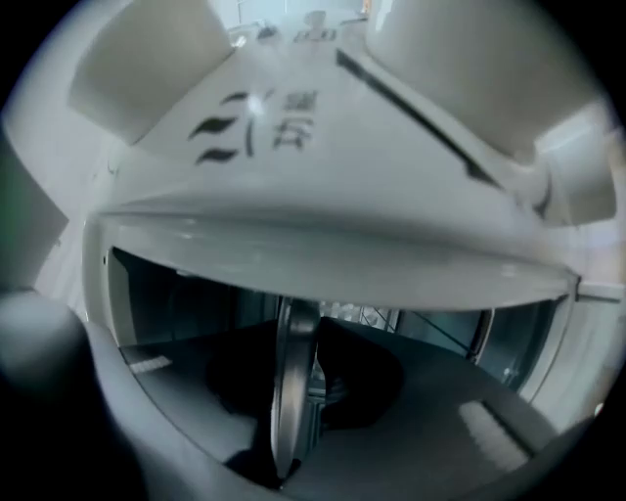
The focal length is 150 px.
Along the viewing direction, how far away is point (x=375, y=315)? 247mm
